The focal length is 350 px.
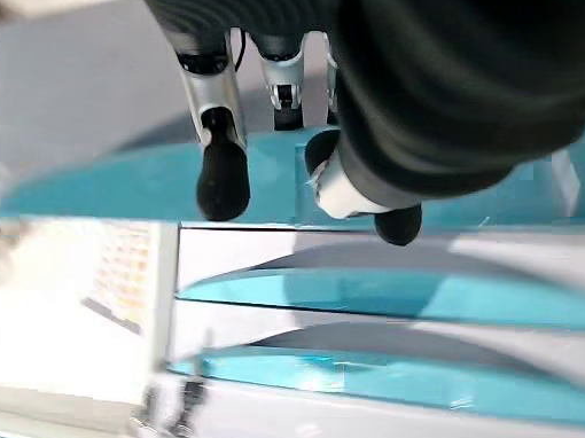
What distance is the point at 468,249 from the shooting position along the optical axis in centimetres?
28.0

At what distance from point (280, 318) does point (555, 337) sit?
220 mm

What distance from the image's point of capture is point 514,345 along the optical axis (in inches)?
10.36

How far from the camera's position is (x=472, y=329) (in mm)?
270

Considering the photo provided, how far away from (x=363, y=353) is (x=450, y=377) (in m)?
0.07

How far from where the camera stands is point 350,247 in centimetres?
30.2

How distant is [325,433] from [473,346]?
14.3 cm

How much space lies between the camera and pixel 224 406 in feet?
1.02

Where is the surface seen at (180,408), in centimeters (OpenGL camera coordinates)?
(-10.4, -17.6, -32.0)

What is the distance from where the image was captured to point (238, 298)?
0.32 meters

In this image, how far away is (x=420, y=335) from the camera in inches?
11.00

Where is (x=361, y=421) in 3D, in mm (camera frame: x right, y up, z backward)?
(59, -170, -282)

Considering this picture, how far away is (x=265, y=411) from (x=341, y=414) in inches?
2.64

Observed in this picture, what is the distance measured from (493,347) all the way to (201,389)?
0.831ft

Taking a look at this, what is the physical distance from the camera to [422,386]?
10.79 inches

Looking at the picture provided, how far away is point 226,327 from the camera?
12.61 inches

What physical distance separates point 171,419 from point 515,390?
298 millimetres

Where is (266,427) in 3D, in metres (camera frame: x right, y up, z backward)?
(-0.023, -0.183, -0.299)
